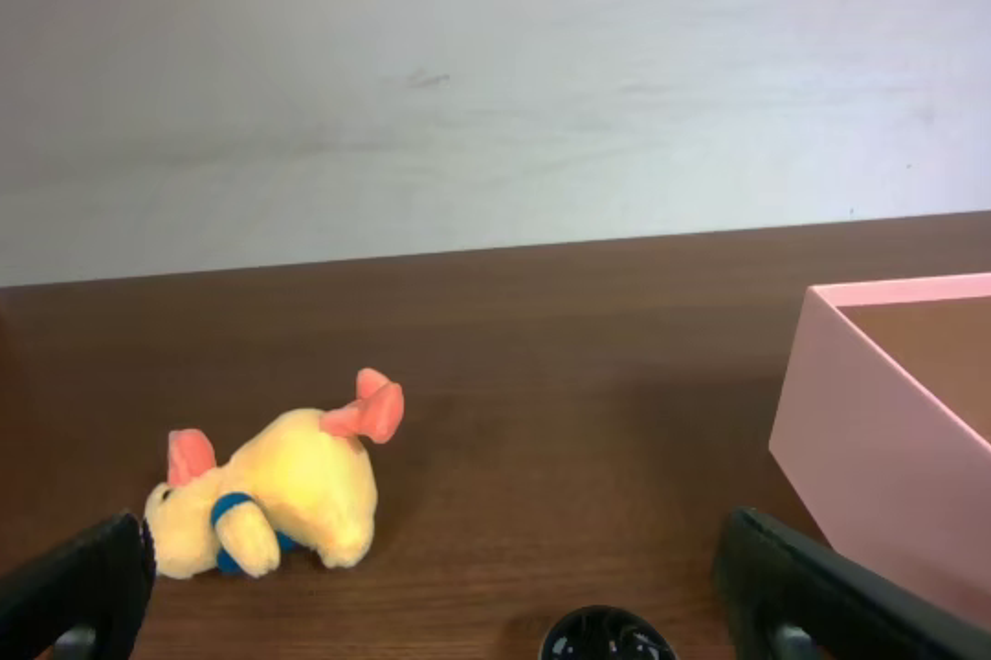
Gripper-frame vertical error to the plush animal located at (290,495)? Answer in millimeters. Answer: Down: 123mm
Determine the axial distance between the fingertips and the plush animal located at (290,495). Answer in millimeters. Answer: 149mm
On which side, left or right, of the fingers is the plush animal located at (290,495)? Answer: Left
